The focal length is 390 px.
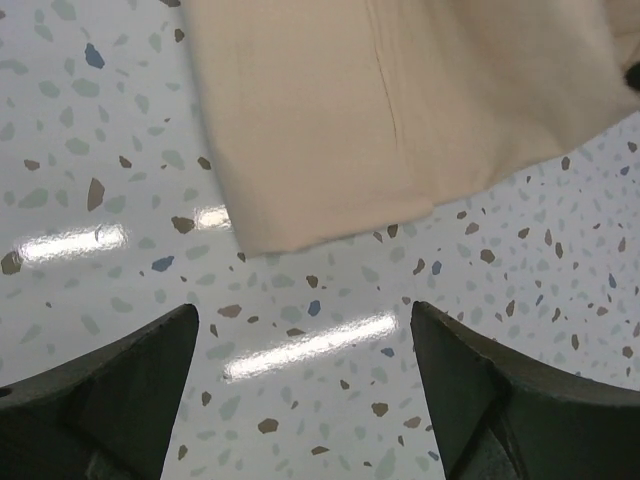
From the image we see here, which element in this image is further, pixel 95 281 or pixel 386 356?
pixel 386 356

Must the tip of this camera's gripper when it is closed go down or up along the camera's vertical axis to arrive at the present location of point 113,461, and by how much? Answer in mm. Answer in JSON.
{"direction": "down", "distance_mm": 25}

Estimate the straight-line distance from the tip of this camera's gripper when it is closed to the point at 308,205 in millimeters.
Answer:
196

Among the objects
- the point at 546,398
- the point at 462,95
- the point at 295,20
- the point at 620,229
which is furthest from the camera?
the point at 620,229

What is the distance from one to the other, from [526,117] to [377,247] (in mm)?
188

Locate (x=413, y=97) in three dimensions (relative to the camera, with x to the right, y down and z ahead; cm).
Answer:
(8.7, -14.6, 38.9)

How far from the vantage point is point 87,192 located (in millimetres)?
320

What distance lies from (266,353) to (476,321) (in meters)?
0.241

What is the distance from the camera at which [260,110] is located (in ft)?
1.106

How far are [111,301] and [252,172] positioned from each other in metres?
0.160

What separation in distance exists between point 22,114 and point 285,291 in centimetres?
26.0

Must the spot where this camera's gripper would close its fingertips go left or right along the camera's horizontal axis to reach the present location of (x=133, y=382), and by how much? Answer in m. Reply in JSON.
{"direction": "left", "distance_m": 0.040}

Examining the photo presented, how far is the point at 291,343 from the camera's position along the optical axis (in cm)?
37.3

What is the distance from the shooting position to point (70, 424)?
72 millimetres

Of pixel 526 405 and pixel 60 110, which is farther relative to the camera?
pixel 60 110

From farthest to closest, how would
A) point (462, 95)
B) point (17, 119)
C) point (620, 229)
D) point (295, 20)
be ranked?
point (620, 229), point (462, 95), point (295, 20), point (17, 119)

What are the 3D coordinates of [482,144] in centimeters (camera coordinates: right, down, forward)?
(16.3, -10.3, 40.4)

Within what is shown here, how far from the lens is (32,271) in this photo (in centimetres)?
30.6

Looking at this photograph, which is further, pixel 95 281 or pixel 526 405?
pixel 95 281

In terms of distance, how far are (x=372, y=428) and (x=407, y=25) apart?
0.410 meters

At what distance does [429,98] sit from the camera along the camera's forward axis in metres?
0.394

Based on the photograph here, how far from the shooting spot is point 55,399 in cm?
6.8

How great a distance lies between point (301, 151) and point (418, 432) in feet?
1.037

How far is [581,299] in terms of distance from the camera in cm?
49.8

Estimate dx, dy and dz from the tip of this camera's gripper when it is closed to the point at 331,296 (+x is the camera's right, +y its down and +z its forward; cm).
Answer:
(1.3, 2.8, 23.9)

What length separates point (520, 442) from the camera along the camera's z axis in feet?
0.229

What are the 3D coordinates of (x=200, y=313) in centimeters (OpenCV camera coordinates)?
(-11.2, 6.3, 34.6)
